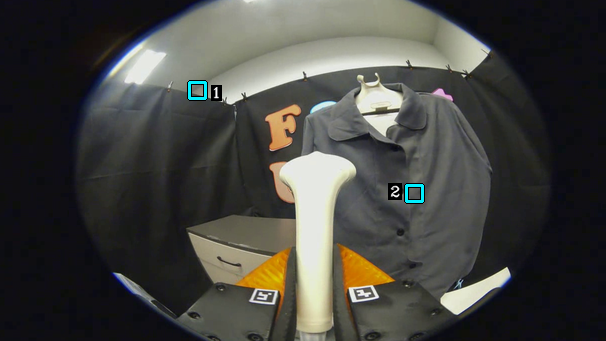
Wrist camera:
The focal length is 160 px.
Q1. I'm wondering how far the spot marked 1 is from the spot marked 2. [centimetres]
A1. 409.3

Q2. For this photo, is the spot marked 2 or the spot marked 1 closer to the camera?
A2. spot marked 2

